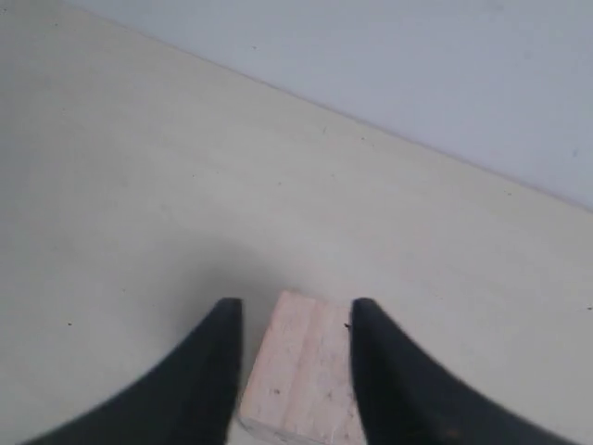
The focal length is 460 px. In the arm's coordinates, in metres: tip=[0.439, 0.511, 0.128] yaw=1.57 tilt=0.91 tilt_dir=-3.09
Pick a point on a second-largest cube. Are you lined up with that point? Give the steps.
Second-largest cube: pixel (306, 367)
Where the gripper would land if lowered straight down: (301, 390)
Error right in the image ≈ 0.002 m
Error up in the image ≈ 0.009 m
Image right, in the arm's axes = (cos(yaw), sin(yaw)) = (cos(1.57), sin(1.57)) = (0.001, 1.000)
Image up, in the arm's axes = (-sin(yaw), cos(yaw)) = (-1.000, 0.001)
Move = error right × image right + error up × image up = 0.002 × (0.001, 1.000) + 0.009 × (-1.000, 0.001) = (-0.009, 0.002) m
Goal = tip + move = (0.439, 0.511) + (-0.009, 0.002) = (0.430, 0.513) m
Length of the move = √((-0.009)² + 0.002²) = 0.009 m
Lined up (within 0.02 m)? 0.009 < 0.02, so yes
